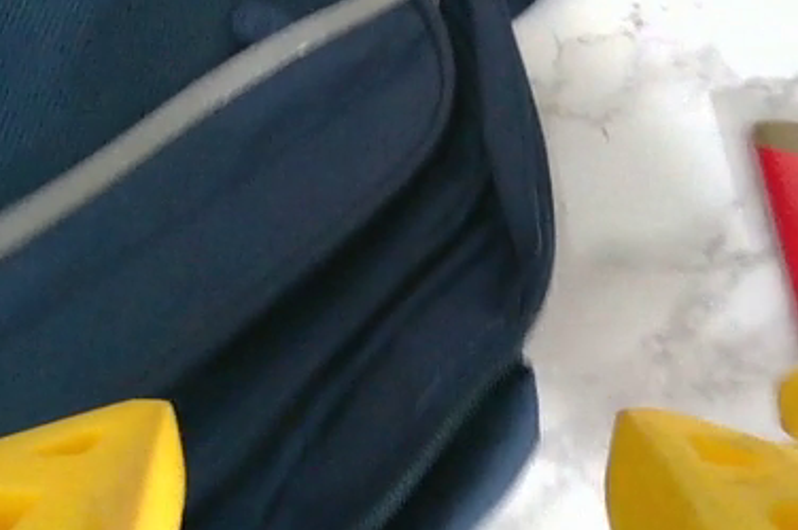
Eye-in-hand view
To line the gripper up with the bag located at 92,111, it needs to move 3 in left.
The gripper's remaining advance to be level with the bag located at 92,111 is 6 in.
